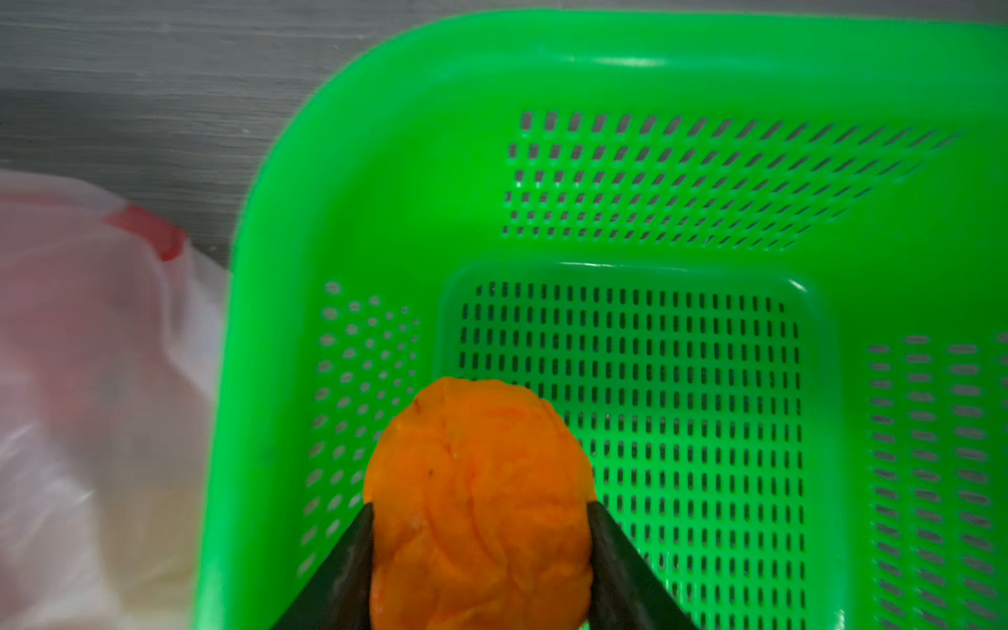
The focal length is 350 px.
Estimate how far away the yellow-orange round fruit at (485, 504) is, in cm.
8.4
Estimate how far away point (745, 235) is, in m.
0.15
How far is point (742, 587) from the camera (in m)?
0.16
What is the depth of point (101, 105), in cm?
19.8
